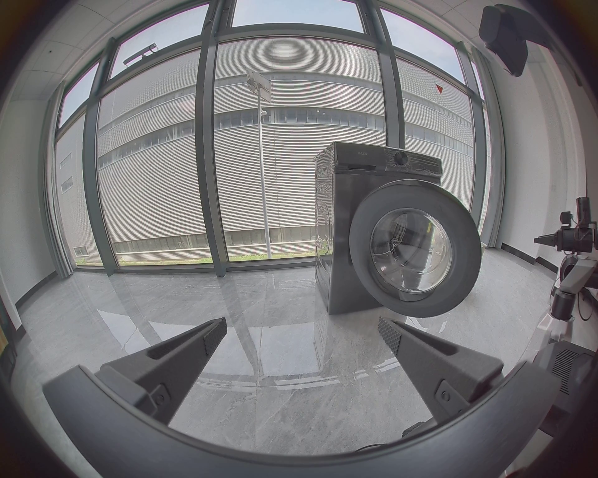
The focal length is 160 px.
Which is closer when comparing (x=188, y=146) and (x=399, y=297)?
(x=399, y=297)

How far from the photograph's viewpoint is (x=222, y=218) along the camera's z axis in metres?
1.222

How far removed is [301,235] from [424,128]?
148.6cm

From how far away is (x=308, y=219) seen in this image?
4.258 feet

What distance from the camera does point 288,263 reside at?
1331 mm

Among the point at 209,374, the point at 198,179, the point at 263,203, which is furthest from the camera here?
the point at 263,203

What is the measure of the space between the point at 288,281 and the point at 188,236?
0.938 metres

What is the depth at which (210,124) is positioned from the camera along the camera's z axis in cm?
93.5

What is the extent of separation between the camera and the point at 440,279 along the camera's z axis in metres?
0.396

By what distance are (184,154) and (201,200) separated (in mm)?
435

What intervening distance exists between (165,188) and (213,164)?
1.584ft

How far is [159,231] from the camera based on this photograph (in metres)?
1.183

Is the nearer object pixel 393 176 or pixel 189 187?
pixel 393 176

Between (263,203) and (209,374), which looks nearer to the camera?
(209,374)

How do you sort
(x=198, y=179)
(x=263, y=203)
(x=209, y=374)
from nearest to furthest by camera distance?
(x=209, y=374)
(x=198, y=179)
(x=263, y=203)

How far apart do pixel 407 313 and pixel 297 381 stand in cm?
48.6

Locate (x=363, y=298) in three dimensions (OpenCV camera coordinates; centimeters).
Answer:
(34.7, 31.8, 78.9)

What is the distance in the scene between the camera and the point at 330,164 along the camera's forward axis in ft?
1.957

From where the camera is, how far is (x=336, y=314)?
0.813 metres

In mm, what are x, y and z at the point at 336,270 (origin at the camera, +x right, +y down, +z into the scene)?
(172, 143, 708)

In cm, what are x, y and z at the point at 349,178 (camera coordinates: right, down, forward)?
(19.5, -22.8, 57.7)

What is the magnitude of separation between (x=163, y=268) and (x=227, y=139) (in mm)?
1291

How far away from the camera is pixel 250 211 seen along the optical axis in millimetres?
1232
